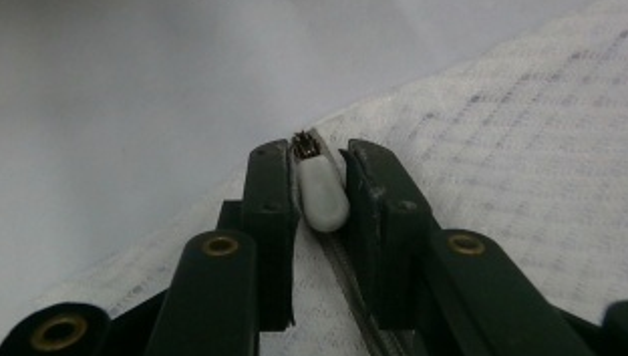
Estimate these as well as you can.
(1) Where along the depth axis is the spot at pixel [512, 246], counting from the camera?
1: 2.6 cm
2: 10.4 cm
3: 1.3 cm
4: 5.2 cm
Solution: 2
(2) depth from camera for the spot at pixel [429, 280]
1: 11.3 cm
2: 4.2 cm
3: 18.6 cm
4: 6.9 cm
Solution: 4
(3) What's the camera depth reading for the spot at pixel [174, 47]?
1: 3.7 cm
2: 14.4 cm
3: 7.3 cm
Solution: 2
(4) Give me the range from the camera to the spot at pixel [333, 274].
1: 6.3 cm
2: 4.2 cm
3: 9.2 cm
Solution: 3
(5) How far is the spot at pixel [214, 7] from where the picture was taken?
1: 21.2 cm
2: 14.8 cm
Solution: 2
